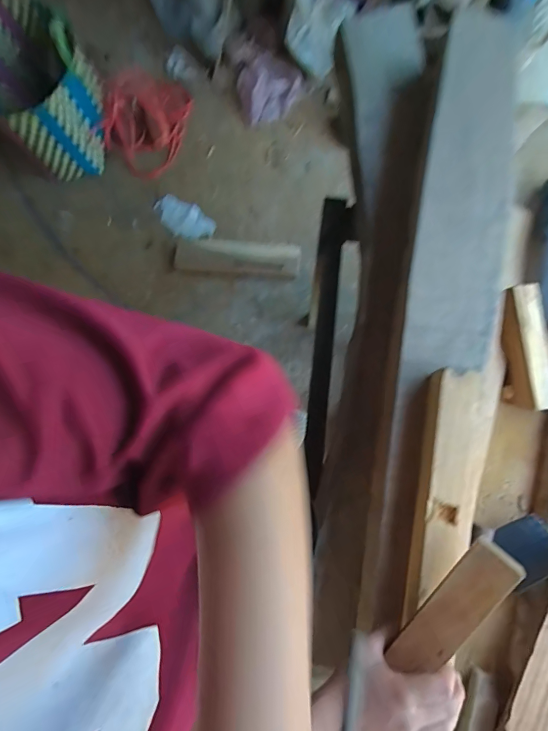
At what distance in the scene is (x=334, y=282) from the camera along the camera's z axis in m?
0.73

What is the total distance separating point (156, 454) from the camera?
176 millimetres

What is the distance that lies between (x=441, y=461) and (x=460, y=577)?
0.370 ft

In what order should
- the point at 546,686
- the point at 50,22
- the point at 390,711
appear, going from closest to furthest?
the point at 390,711 → the point at 546,686 → the point at 50,22

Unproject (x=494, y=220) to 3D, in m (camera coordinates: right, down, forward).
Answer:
(0.303, -0.198, 0.494)

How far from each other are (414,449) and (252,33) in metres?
1.91

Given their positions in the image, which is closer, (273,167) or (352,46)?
(352,46)

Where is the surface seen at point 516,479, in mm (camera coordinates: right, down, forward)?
(394, 185, 572)

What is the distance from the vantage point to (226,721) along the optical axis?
5.29 inches

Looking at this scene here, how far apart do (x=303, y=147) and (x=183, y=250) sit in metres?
0.72

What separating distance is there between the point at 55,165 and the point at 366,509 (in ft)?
5.35

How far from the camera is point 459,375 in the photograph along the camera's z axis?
41.7 cm

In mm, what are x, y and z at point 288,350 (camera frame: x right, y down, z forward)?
(63, -54, 1397)

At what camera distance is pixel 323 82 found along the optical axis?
151.0cm

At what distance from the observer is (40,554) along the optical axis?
0.17 m

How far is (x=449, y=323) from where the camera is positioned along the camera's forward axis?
1.536 feet

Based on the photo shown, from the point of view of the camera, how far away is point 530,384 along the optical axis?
563mm

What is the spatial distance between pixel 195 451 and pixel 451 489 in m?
0.34

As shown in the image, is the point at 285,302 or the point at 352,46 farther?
the point at 285,302

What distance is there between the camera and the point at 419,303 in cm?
47.3

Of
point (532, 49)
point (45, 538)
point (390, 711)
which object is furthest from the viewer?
point (532, 49)

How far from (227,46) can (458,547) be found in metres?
1.98
